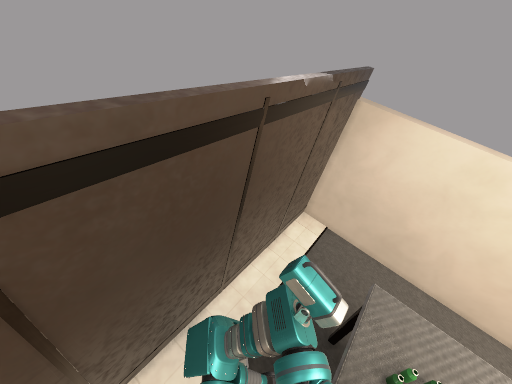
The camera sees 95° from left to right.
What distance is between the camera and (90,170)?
52.5cm

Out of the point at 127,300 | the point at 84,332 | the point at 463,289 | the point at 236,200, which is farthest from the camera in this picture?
the point at 463,289

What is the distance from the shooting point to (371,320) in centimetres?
125.7

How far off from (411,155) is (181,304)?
6.803 ft

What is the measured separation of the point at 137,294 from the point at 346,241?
2308mm

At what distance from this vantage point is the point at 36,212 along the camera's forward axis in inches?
19.23

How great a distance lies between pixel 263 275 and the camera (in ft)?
6.986

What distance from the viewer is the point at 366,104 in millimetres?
2024

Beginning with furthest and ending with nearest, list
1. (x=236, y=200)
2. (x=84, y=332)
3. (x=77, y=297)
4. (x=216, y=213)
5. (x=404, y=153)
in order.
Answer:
(x=404, y=153) → (x=236, y=200) → (x=216, y=213) → (x=84, y=332) → (x=77, y=297)

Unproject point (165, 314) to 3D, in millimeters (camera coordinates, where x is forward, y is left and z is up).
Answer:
(1288, 494, -668)

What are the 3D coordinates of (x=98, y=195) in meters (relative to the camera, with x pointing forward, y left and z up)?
(0.580, 0.387, -0.009)

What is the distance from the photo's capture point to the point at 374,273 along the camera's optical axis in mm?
2428

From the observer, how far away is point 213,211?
3.565 feet

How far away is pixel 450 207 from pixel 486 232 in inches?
11.91

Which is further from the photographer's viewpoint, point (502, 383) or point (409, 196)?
point (409, 196)

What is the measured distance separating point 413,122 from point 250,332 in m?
1.927

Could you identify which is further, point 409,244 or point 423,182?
point 409,244

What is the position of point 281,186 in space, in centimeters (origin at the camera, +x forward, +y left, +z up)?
(168.1, -18.2, 3.9)

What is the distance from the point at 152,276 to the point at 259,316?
46.7 cm

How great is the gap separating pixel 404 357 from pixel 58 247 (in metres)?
1.491

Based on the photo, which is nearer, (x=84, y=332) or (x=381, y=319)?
(x=84, y=332)

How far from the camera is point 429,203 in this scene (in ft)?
6.675

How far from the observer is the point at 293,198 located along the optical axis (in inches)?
84.53
